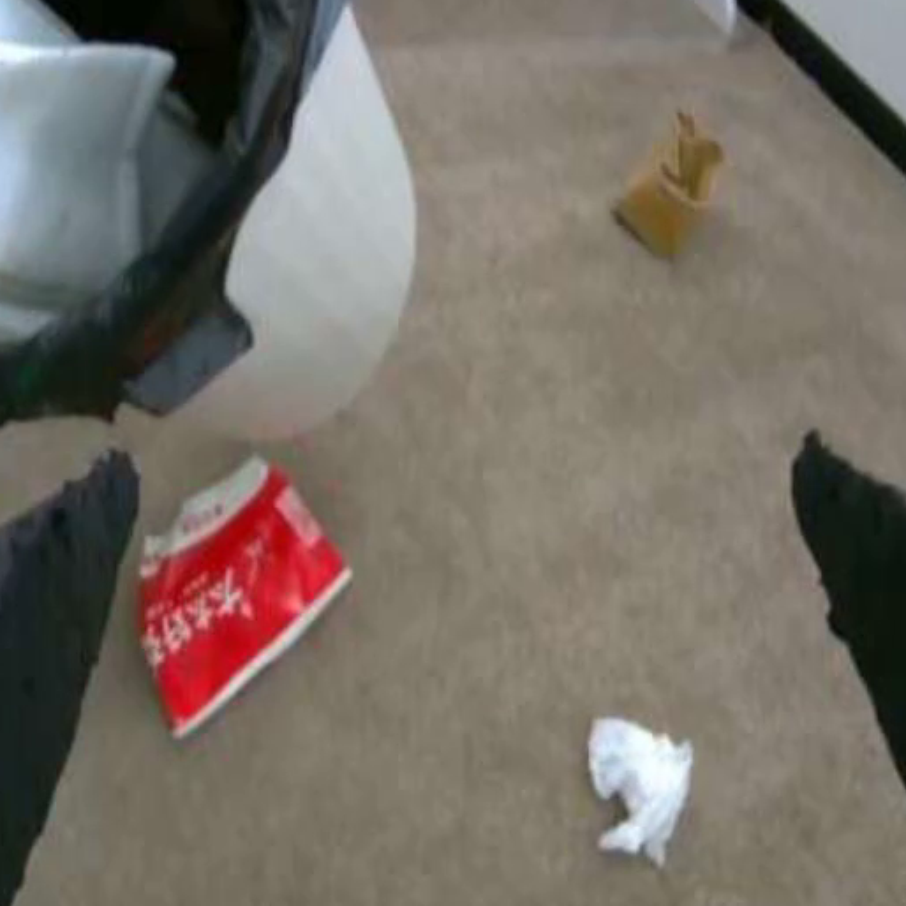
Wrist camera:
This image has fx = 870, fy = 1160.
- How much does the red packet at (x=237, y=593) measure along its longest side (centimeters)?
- 15.0 centimeters
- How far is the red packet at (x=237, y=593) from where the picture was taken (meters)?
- 0.611 meters
